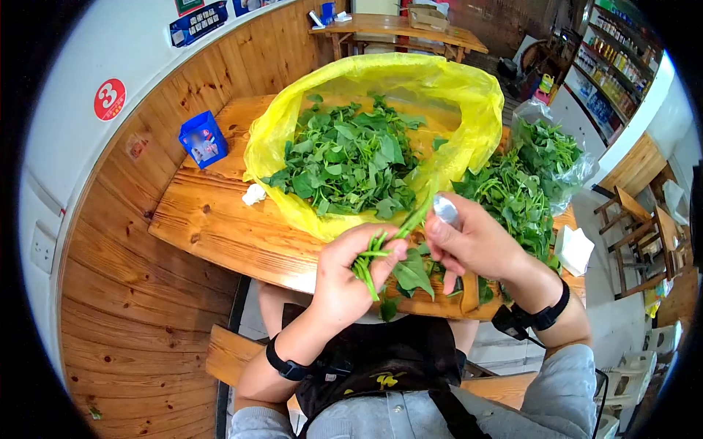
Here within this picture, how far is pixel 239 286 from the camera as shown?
3.240ft

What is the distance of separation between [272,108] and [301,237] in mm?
282

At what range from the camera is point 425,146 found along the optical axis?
20.47 inches

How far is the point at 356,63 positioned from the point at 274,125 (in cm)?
22.5

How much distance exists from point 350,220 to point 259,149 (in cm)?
24.4

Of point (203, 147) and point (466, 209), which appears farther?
point (203, 147)

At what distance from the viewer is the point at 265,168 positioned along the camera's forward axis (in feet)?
1.35

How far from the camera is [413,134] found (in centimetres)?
54.8

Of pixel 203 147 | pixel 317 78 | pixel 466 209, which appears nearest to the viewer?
pixel 466 209

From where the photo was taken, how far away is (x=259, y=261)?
1.290 feet

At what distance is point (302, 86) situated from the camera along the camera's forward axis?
0.40m

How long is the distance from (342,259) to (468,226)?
12.6 cm

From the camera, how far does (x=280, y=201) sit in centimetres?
39.8

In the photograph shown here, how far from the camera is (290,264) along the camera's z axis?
394 millimetres

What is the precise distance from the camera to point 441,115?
57.4 centimetres

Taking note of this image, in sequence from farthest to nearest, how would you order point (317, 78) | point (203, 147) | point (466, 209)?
point (203, 147) → point (317, 78) → point (466, 209)

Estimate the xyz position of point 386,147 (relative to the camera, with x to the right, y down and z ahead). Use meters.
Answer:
(0.040, -0.127, 0.400)

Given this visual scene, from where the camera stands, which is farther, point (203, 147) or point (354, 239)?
point (203, 147)

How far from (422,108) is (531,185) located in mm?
387

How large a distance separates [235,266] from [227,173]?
256 millimetres

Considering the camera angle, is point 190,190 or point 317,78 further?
point 190,190

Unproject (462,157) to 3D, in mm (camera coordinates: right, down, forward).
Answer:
(183, -111, 384)

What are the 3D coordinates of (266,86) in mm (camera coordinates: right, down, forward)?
(-498, -667, 929)
